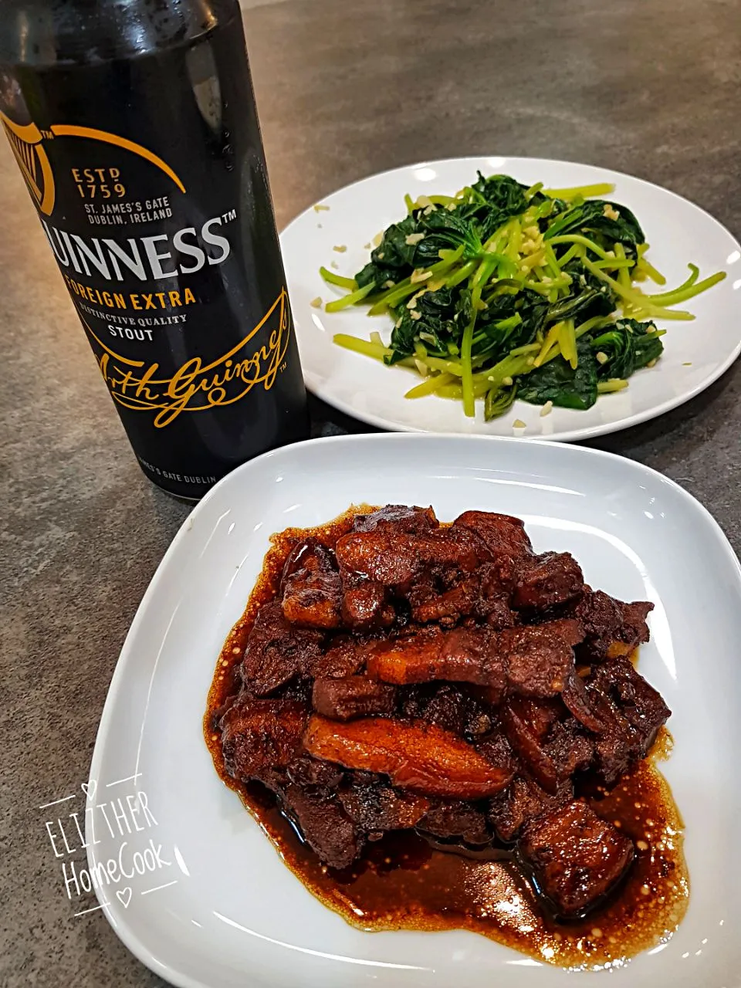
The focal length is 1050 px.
The arthur guinness signature script @ <197, 373> sits 33.3 cm from the camera.
The estimated length of the green leafy vegetable @ <514, 296> is 16.7 cm.
Measured end to end, the piece of pork belly @ <482, 658> is approximately 5.5 cm.
To grasp the piece of pork belly @ <482, 658>, the gripper must open about 2.0 cm.
The distance from the glossy brown sauce @ <465, 872> to the piece of pork belly @ <482, 658> is 5.7 cm.
